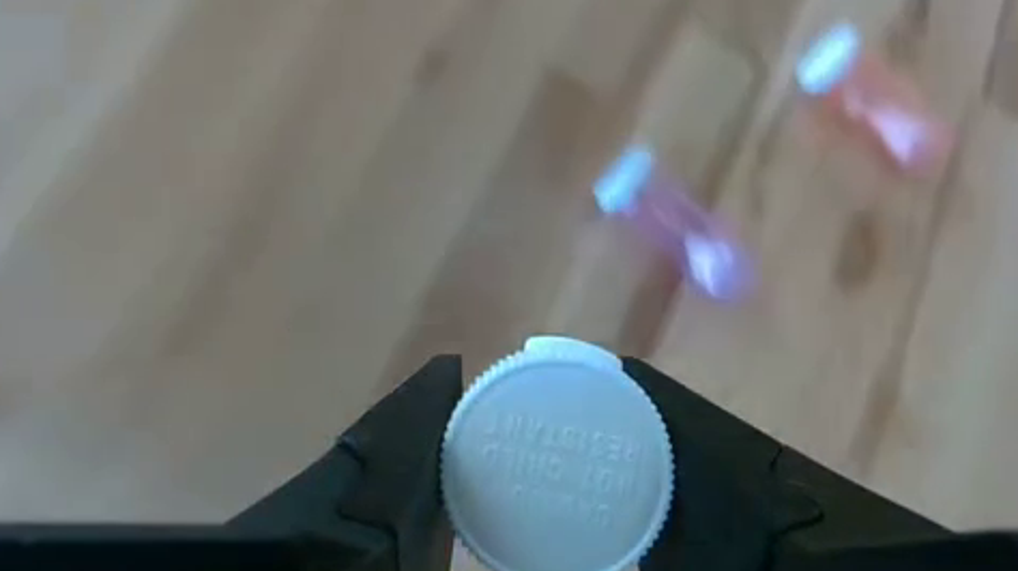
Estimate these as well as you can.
the white cap depth (from camera): 0.08 meters
